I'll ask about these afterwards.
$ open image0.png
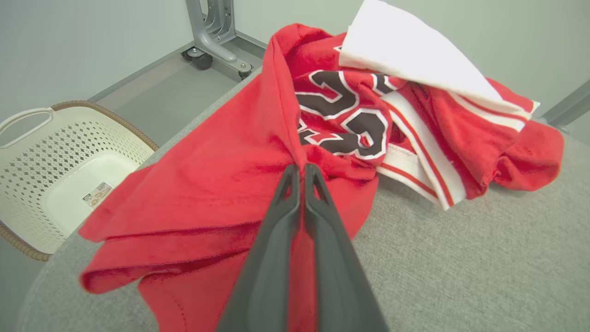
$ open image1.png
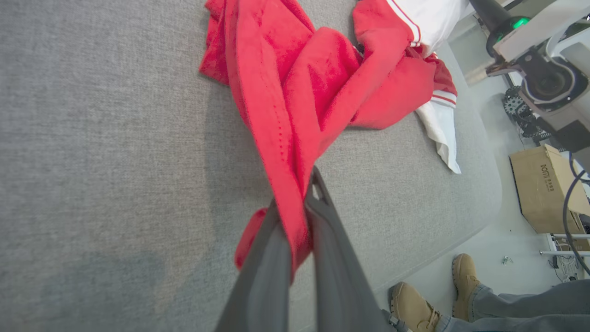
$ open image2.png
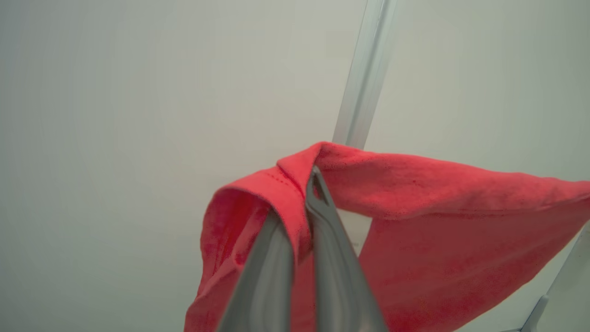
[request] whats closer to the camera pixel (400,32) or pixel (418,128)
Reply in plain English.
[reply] Pixel (400,32) is closest.
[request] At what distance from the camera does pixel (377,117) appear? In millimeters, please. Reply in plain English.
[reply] Its depth is about 451 millimeters.
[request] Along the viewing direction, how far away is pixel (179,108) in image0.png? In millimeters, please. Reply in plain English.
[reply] The depth is 718 millimeters.
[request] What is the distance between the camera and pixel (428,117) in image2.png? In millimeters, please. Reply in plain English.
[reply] 478 millimeters or so.
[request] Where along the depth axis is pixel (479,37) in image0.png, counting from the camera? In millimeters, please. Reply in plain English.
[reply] Roughly 497 millimeters.
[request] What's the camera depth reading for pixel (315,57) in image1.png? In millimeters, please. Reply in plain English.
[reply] Pixel (315,57) in image1.png sits about 147 millimeters away.
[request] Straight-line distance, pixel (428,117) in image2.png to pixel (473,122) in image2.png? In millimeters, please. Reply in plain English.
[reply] Looks like 132 millimeters.
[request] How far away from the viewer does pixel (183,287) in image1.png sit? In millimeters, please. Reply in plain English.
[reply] 115 millimeters.
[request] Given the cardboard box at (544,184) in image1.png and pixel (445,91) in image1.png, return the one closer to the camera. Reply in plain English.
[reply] Closer: pixel (445,91) in image1.png
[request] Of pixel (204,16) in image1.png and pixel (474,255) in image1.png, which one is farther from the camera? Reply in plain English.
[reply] It would be pixel (474,255) in image1.png.
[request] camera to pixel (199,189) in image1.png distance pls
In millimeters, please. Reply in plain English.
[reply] Estimated at 124 millimeters.
